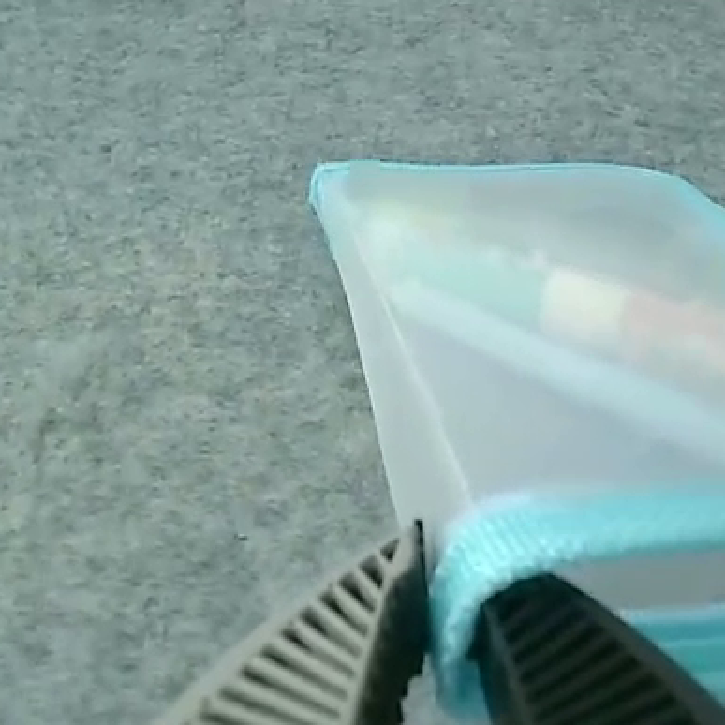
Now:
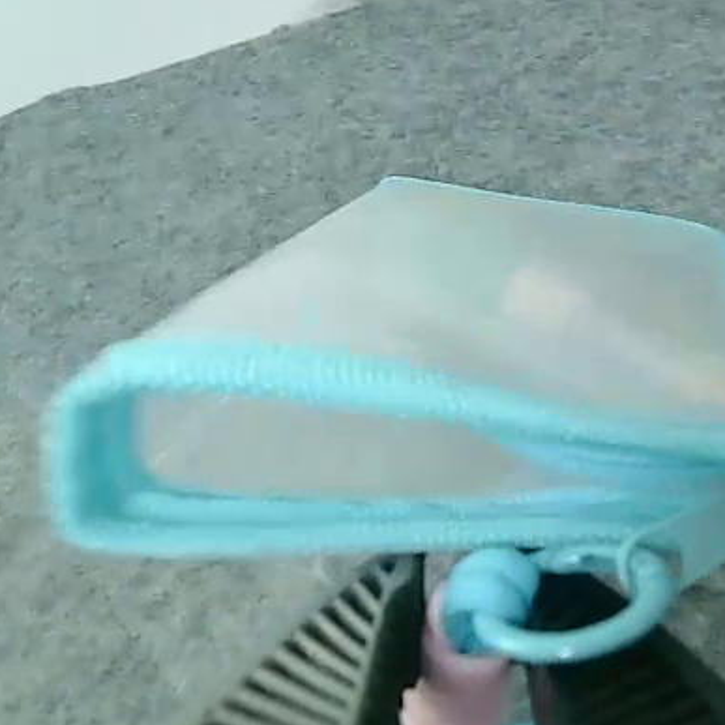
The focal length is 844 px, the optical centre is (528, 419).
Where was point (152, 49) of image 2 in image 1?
out of view
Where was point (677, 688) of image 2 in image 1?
on the gripper
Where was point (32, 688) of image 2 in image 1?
[123, 552]
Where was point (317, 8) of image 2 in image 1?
out of view
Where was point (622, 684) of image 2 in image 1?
on the gripper
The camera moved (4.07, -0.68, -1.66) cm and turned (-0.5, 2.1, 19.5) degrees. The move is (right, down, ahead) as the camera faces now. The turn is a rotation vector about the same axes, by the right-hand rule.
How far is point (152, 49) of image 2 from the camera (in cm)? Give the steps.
In image 1: out of view, so can't triangulate
Depth ~ 36.7 cm
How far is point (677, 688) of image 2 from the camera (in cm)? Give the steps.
In image 1: it moves with the camera, so can't triangulate
Depth ~ 9.2 cm
